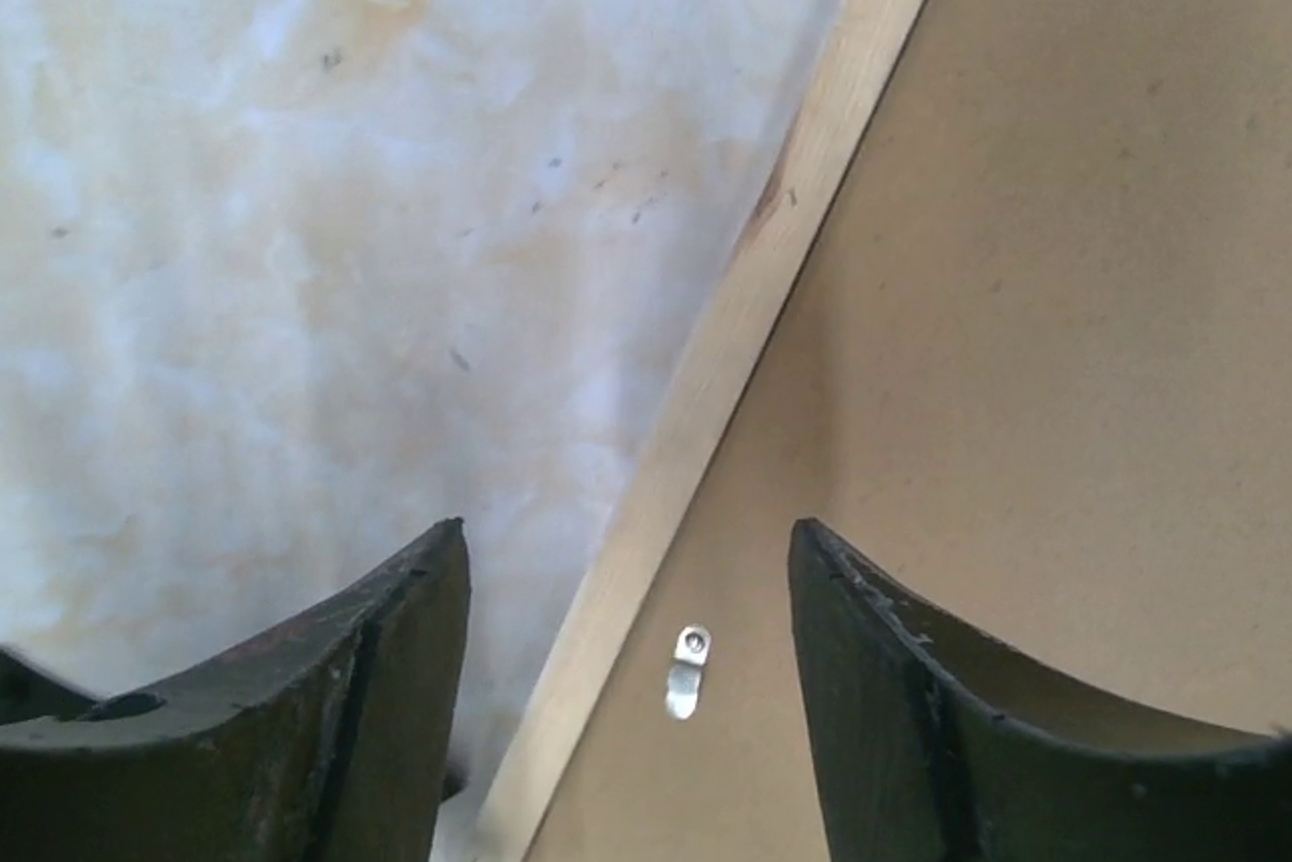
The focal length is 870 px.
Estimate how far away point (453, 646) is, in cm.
13.1
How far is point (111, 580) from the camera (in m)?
0.265
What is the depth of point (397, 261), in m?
0.227
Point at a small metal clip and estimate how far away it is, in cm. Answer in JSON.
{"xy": [698, 640], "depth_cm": 22.4}
